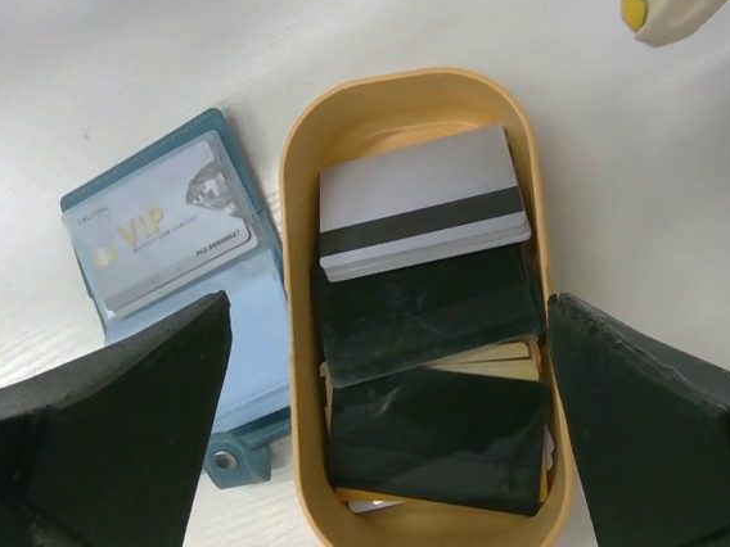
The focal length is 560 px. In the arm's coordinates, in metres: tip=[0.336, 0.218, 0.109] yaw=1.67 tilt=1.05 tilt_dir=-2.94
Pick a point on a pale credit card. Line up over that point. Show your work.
Pale credit card: pixel (158, 229)
Where the gripper would land: (422, 310)
Gap right in the image ≈ -0.133 m
Gap up in the image ≈ 0.041 m
Image right, in the arm's axes = (cos(yaw), sin(yaw)) = (cos(1.67), sin(1.67)) = (-0.099, 0.995)
Image up, in the arm's axes = (-sin(yaw), cos(yaw)) = (-0.995, -0.099)
Move = gap right * image right + gap up * image up = -0.133 * (-0.099, 0.995) + 0.041 * (-0.995, -0.099) = (-0.028, -0.136) m
Target = tip + move = (0.336, 0.218) + (-0.028, -0.136) = (0.308, 0.082) m
Distance to move = sqrt((-0.028)^2 + (-0.136)^2) = 0.139 m
Lined up before moving (within 0.02 m)? 0.139 >= 0.02, so no
